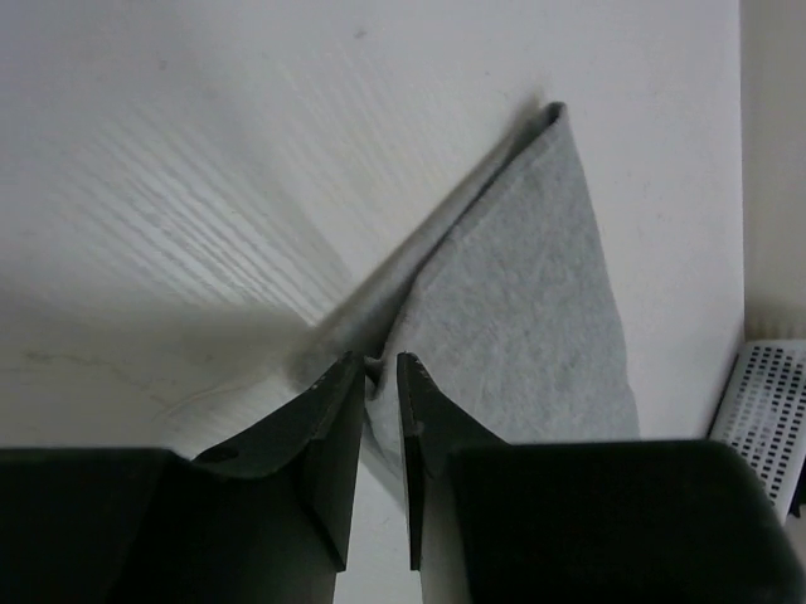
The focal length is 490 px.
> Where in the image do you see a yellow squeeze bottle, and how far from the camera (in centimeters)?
No yellow squeeze bottle visible
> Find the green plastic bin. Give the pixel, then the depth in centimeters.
Not found
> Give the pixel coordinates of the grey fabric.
<529, 316>
